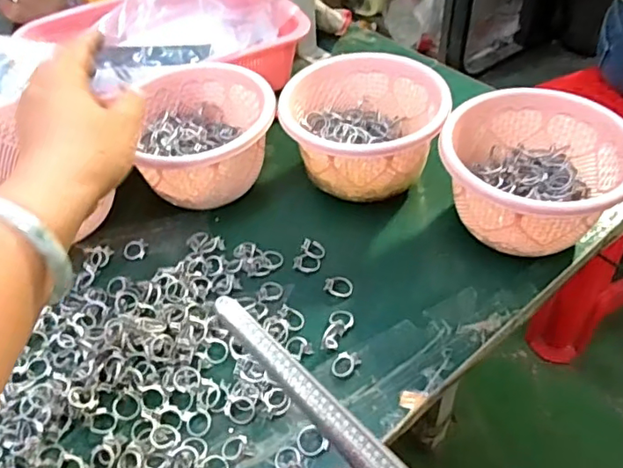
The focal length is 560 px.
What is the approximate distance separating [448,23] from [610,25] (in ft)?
2.836

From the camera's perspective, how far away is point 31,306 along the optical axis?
27.7 cm

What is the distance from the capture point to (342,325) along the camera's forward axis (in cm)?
42.5

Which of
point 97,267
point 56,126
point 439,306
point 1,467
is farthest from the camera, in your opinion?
point 97,267

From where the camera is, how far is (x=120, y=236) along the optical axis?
0.517m

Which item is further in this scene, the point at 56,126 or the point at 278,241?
the point at 278,241

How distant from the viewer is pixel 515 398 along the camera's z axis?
1126 mm

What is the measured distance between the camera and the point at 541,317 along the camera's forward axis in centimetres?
114.5

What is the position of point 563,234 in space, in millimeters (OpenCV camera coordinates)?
(190, 0, 420)

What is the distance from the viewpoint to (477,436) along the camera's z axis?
3.295ft

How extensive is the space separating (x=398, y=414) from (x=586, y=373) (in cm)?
92.8

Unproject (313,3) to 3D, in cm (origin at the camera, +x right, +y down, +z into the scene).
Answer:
(0.3, -28.3, 68.4)

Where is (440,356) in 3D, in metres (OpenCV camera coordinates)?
(0.095, 0.090, 0.411)

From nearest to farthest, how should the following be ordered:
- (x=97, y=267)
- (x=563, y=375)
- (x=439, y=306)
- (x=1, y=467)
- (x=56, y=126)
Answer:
(x=56, y=126) → (x=1, y=467) → (x=439, y=306) → (x=97, y=267) → (x=563, y=375)

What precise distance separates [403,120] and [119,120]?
0.303m

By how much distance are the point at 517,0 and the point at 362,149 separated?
1687 millimetres

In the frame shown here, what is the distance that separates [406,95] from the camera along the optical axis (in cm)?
54.5

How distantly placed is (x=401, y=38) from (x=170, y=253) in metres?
1.695

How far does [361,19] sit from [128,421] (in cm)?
200.4

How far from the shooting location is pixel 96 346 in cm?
42.4

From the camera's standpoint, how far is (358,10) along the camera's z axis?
2.140 m

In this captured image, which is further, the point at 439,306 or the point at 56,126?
the point at 439,306
